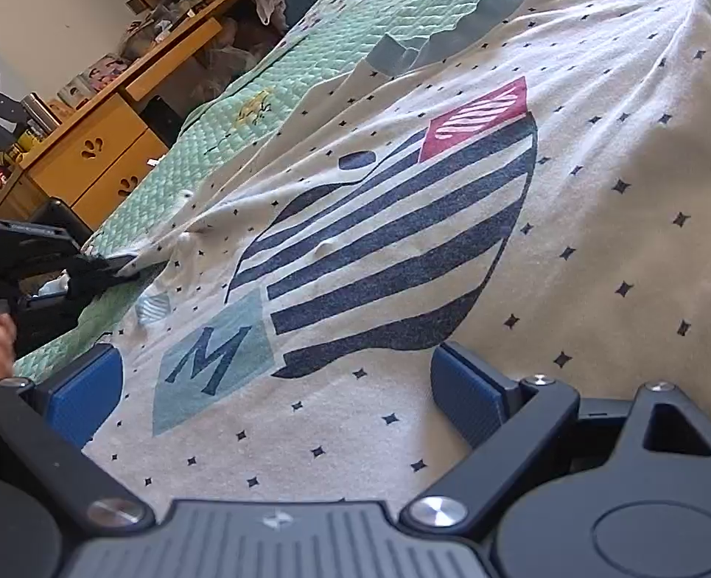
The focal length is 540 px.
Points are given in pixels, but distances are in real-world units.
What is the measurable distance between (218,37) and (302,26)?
3.855 ft

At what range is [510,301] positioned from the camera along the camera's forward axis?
0.477 feet

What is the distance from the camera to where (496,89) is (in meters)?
0.241

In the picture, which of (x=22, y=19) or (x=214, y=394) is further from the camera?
(x=22, y=19)

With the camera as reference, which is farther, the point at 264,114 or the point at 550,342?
the point at 264,114

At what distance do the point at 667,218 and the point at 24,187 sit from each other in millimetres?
1598

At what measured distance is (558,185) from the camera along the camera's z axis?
0.530 feet

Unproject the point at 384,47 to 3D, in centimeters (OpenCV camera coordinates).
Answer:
(2.4, -17.2, 37.0)

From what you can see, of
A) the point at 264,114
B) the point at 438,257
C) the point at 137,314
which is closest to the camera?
the point at 438,257

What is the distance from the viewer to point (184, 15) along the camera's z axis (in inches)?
76.86

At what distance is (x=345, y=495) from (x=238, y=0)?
2.477 metres

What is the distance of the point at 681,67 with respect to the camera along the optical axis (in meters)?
0.135

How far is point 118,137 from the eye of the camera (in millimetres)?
1509

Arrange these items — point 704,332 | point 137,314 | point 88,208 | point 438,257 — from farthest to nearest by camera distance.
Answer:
point 88,208 > point 137,314 > point 438,257 > point 704,332

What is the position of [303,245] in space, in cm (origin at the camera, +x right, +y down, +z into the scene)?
(-2.5, -2.1, 25.8)

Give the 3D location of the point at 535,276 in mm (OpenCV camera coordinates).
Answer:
(49, -3, 145)

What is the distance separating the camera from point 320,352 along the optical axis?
0.610ft

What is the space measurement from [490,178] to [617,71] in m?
0.066

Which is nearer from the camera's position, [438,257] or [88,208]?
[438,257]

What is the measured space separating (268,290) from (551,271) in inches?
5.51

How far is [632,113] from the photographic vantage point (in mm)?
150

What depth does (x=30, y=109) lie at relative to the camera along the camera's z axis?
159.2 centimetres

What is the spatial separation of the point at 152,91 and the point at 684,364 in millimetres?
1829
